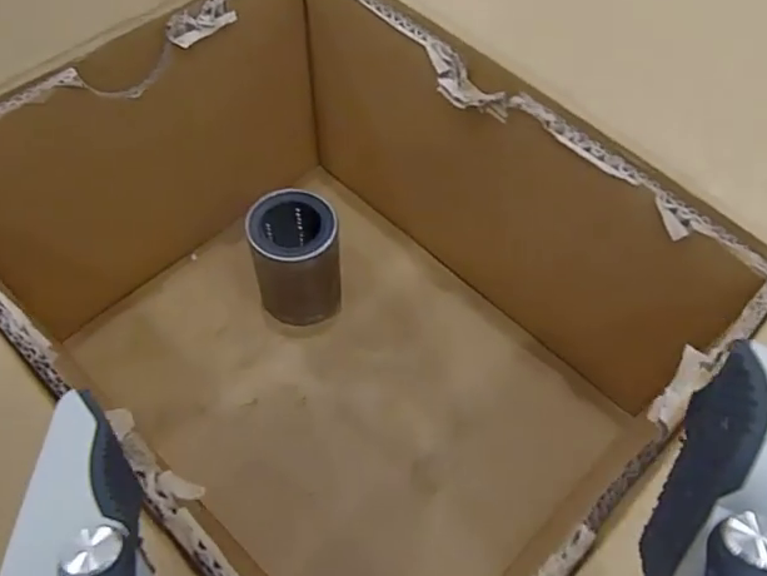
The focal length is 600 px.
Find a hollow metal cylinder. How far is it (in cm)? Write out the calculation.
Position in the image: (305, 281)
Endpoints: (286, 189), (305, 324)
Apparent size = sqrt((305 - 286)^2 + (324 - 189)^2) = 136 px
True size: about 8.1 cm
Distance = focal length * true size / apparent size = 600 * 8.1 / 136 = 35.7 cm
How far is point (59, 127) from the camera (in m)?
0.275
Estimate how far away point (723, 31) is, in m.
0.262
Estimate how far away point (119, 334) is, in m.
0.366
